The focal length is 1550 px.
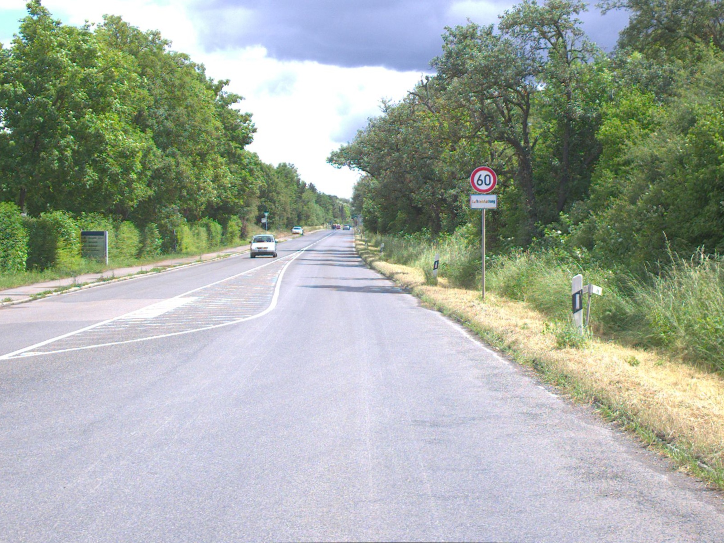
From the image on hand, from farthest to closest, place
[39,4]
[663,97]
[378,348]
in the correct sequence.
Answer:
[39,4], [663,97], [378,348]

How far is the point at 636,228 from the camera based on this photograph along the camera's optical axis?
31.9 meters

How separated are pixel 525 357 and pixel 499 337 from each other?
11.1ft

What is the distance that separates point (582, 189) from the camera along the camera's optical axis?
4516cm

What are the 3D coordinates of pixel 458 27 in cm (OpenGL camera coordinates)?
(296, 745, -4755)

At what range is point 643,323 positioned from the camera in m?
25.0

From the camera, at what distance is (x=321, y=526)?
324 inches

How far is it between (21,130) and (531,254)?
89.0 ft

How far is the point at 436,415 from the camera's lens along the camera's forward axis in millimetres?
13553

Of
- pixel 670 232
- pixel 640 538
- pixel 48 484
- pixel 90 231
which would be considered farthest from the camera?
pixel 90 231

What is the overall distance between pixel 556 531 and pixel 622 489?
1.45 m

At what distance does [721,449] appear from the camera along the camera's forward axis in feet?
33.7

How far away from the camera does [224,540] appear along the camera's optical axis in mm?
7910

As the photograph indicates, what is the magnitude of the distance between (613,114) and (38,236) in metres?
22.6

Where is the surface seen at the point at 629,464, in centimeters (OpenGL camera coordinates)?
(185, -132, -1069)

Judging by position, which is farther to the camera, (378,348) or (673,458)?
(378,348)

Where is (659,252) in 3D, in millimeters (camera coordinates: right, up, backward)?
(5667, 353, -29451)

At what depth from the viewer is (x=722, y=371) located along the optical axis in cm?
1749

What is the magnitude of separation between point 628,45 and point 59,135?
21429 millimetres

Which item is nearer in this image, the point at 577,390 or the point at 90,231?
the point at 577,390

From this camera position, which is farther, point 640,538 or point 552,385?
point 552,385

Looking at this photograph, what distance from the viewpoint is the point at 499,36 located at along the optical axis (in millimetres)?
46372

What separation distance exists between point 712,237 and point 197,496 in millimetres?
20606
